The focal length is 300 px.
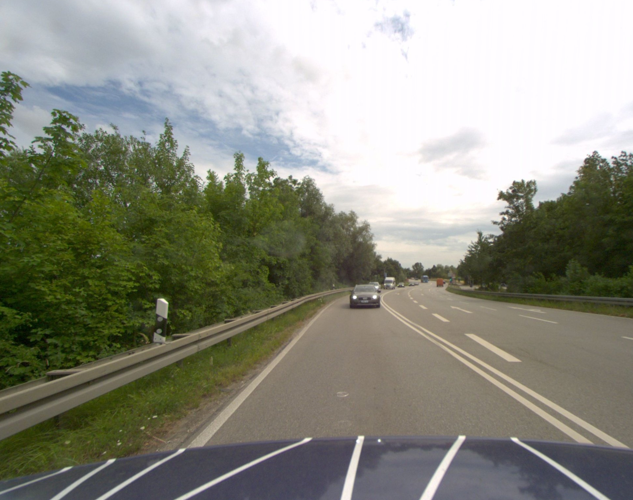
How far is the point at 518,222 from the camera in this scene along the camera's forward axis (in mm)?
25570

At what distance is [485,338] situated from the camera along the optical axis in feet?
25.0

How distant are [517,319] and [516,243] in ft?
57.3

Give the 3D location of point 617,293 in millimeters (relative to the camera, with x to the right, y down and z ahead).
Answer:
(15615, 2117, 13130)

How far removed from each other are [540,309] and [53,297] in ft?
67.0

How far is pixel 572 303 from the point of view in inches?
639

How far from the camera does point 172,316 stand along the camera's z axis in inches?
316

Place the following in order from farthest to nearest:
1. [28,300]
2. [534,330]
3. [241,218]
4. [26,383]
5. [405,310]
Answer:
[405,310]
[241,218]
[534,330]
[28,300]
[26,383]

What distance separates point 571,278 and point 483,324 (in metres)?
13.3

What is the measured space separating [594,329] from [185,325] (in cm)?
1268

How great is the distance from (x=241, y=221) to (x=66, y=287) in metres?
7.92

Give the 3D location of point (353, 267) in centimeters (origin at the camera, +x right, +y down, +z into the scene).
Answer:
(700, 328, 5381)

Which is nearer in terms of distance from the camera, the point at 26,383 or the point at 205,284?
the point at 26,383

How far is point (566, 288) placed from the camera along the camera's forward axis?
56.3ft

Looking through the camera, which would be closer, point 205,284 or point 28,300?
point 28,300

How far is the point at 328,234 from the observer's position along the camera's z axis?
114 ft

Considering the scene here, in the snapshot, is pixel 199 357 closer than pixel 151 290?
Yes

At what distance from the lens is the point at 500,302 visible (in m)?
22.1

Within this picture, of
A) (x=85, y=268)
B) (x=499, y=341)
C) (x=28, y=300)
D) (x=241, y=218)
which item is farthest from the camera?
(x=241, y=218)

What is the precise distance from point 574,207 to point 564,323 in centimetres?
1715

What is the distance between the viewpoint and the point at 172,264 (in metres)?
7.51

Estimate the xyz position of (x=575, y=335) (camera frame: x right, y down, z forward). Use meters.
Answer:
(7.68, 2.47, 7.58)

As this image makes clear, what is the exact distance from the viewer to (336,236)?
42408mm
